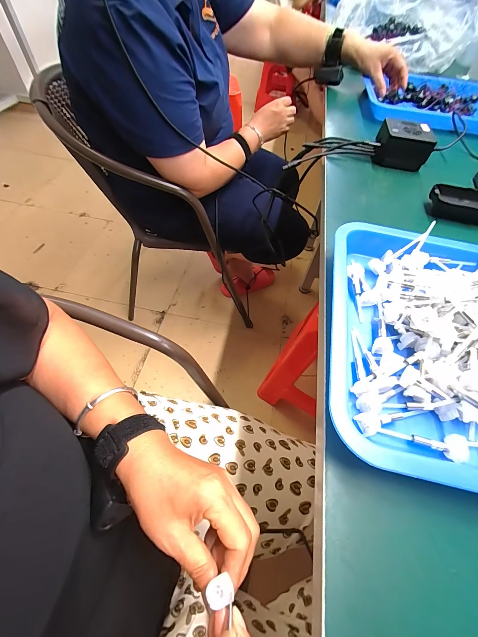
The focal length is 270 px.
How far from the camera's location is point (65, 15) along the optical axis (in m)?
0.484

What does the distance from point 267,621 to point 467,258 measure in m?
0.526

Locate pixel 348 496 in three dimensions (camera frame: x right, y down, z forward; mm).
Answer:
(78, 127, 190)

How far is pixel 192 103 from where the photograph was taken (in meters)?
0.542

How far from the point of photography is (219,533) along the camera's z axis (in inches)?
7.88

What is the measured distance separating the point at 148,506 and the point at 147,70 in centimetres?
63.3

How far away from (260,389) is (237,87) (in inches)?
67.25

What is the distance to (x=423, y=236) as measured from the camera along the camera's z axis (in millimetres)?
303

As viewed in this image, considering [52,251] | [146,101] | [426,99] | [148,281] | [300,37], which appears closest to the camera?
[146,101]

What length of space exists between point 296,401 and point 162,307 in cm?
69.0

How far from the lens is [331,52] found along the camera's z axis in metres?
0.658

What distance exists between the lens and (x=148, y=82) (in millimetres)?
465

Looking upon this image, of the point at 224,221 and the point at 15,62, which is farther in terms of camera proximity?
the point at 15,62

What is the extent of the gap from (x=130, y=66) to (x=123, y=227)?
1123 millimetres

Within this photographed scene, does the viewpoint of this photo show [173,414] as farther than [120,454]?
Yes

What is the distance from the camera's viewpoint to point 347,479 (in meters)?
0.195

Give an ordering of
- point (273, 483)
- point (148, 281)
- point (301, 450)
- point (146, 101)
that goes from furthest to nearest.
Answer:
point (148, 281) > point (146, 101) > point (301, 450) > point (273, 483)

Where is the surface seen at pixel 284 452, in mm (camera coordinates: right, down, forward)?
(72, 210, 418)

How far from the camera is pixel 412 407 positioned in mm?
220

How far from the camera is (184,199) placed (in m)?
0.652

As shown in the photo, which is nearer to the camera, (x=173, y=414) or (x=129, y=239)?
(x=173, y=414)

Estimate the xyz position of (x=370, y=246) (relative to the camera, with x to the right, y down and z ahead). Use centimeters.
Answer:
(16.0, -8.7, 32.4)

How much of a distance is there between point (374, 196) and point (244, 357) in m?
0.759
